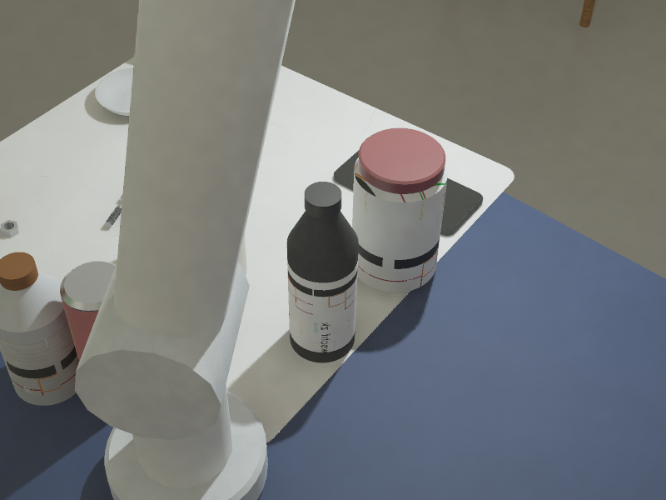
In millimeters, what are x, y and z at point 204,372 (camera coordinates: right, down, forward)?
(-82, 78, 618)

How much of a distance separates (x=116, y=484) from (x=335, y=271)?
23.9 cm

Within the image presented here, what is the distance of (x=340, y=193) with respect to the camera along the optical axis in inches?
30.40

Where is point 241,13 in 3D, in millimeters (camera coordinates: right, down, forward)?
(-42, -108, 445)

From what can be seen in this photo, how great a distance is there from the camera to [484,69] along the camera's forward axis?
8.214 ft

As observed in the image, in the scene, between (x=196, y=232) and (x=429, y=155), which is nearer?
(x=196, y=232)

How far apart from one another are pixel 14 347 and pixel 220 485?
0.665ft

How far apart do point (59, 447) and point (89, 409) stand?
17.8 centimetres

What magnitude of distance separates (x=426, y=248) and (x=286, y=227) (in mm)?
169

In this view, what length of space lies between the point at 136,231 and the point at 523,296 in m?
0.48

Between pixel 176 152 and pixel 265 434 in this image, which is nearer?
pixel 176 152

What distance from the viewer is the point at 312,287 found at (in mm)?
807

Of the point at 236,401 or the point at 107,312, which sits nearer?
the point at 107,312

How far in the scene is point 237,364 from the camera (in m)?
0.87

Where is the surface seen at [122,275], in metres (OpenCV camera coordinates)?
(-0.130, 0.016, 0.600)

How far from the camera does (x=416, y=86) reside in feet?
8.04

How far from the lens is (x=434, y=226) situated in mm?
889

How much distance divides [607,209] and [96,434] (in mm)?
1558

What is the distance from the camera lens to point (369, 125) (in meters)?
1.12

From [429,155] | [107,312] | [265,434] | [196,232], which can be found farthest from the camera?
[429,155]

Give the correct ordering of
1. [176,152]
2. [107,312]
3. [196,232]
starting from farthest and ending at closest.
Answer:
[107,312] → [196,232] → [176,152]

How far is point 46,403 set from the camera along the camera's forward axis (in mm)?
840

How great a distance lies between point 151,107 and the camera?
0.49 m
